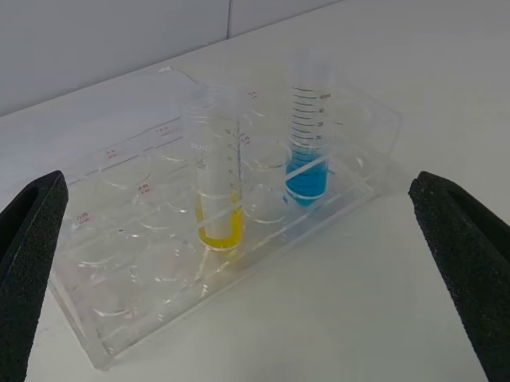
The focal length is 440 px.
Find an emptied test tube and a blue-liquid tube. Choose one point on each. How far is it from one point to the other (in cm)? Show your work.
Emptied test tube: at (211, 124), depth: about 21.6 cm
Blue-liquid tube: at (302, 87), depth: about 24.8 cm
Difference across the image: about 5.9 cm
Depth difference = 24.8 - 21.6 = 3.2 cm
Total distance = sqrt(difference across the image^2 + depth difference^2) = sqrt(5.9^2 + 3.2^2) = 6.7 cm
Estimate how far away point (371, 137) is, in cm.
39.8
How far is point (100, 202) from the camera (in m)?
0.33
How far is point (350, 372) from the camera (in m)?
0.25
